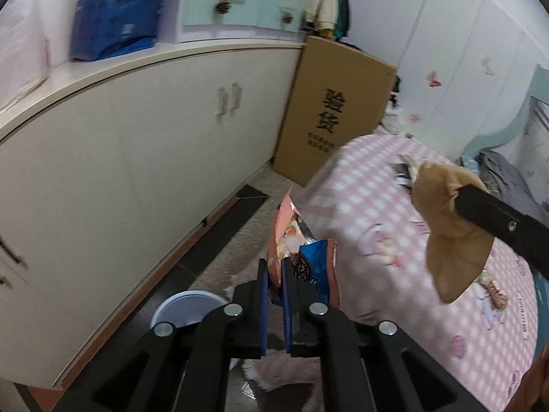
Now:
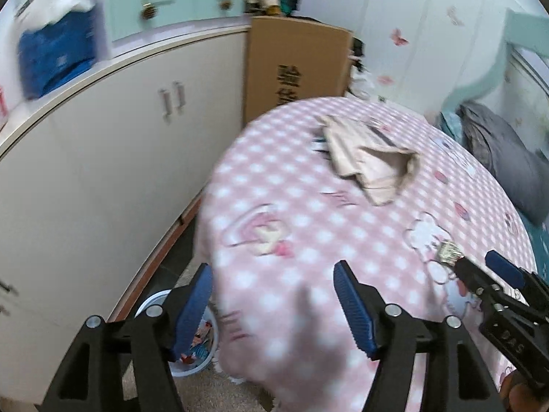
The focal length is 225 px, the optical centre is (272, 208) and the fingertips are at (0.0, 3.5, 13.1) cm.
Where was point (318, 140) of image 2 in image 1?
[400, 176]
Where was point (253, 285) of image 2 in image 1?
[385, 289]
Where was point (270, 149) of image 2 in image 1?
[368, 177]
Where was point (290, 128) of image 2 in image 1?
[376, 160]
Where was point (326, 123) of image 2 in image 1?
[407, 161]
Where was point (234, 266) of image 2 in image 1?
[370, 272]
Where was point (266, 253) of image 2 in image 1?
[389, 264]
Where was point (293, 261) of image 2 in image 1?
[406, 272]
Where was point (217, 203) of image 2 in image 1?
[343, 217]
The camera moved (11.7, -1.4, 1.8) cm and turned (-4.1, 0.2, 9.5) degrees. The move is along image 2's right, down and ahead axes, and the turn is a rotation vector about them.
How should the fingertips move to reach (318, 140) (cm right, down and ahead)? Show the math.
Same point in image 1: (400, 176)
Lens distortion: too large to triangulate
Depth by eye ≈ 27.5 cm
Right of the camera ≈ 5.9 cm
Down from the camera ≈ -8.6 cm
Offset = (right, down, depth) - fingertips = (5.9, -8.6, 27.5) - (0.0, 3.5, 13.1) = (5.9, -12.1, 14.4) cm
Between the fingers? no
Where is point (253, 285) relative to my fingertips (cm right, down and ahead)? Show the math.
Same point in image 1: (385, 289)
Lens distortion: too large to triangulate
Depth by eye ≈ 15.0 cm
Right of the camera ≈ -1.3 cm
Down from the camera ≈ 5.4 cm
Offset = (right, down, depth) - fingertips = (-1.3, 5.4, 15.0) - (0.0, 3.5, 13.1) = (-1.3, 1.9, 1.9) cm
Between the fingers? no
